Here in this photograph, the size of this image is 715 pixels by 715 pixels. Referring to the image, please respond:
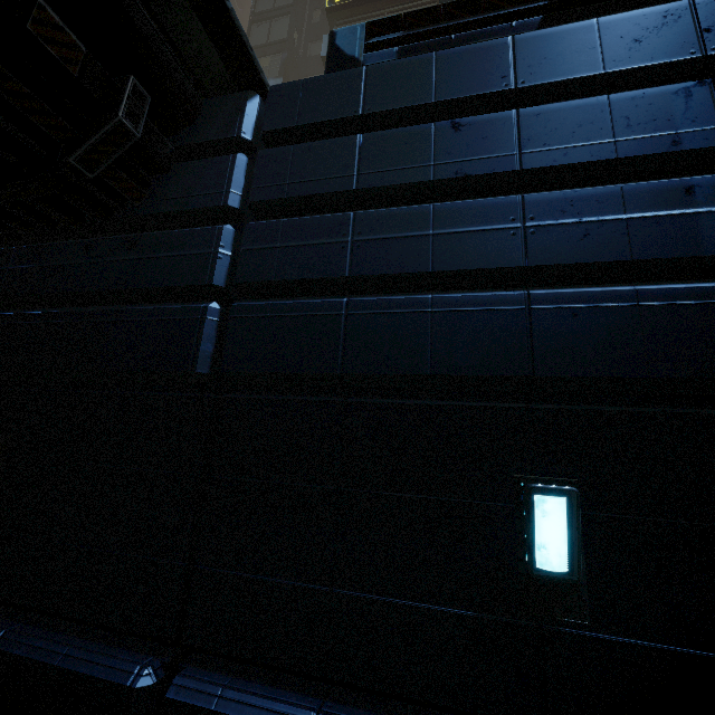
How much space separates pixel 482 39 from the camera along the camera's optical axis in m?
4.24

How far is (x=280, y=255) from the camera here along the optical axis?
3.54m

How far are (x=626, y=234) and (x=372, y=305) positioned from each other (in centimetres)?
206

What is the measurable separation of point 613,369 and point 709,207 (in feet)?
4.85

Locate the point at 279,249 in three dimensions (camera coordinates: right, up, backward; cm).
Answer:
(-77, 107, -356)

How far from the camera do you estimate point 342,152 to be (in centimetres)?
371

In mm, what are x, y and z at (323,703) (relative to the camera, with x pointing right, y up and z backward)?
(-249, -2522, -2607)

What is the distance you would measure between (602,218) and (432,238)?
1.34 metres

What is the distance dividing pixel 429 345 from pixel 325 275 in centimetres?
119

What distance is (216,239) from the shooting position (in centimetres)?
380

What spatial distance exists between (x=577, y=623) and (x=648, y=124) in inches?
154

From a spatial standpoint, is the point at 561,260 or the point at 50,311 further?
the point at 50,311

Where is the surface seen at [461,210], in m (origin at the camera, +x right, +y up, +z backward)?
(0.93, 1.31, -3.20)

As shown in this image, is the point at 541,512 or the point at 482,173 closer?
the point at 541,512

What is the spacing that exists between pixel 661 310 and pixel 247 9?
58217 millimetres

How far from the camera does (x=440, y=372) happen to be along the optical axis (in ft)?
9.36

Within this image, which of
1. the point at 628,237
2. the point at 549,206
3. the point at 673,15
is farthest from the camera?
the point at 673,15

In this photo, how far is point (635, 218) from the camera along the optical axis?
2.81m

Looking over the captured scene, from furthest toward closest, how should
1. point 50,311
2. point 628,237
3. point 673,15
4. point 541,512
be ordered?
point 50,311 → point 673,15 → point 628,237 → point 541,512

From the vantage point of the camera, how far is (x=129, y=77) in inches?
140

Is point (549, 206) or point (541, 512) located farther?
point (549, 206)

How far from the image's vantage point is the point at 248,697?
2.62 meters

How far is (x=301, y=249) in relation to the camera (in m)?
3.50
